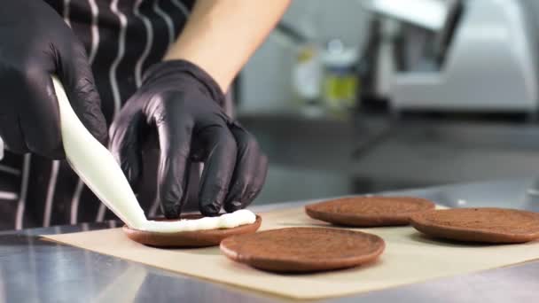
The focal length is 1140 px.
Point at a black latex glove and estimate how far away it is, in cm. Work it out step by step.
Pixel: (188, 140)
Edges: (140, 89), (248, 204)
Span in pixels = sqrt((248 - 140)^2 + (204 - 89)^2) = 158 px
Physical span: about 12.4 cm
Depth = focal length * physical span / span in pixels = 1140 * 12.4 / 158 = 89.5 cm
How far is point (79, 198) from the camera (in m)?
1.05
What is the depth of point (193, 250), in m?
0.77
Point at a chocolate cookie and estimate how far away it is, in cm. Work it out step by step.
Pixel: (303, 249)
Edges: (222, 251), (385, 245)
Span in pixels = sqrt((385 - 222)^2 + (251 - 245)^2) = 163 px
Physical span: about 10.3 cm
Depth = focal length * physical span / span in pixels = 1140 * 10.3 / 163 = 72.0 cm
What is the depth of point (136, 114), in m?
0.92
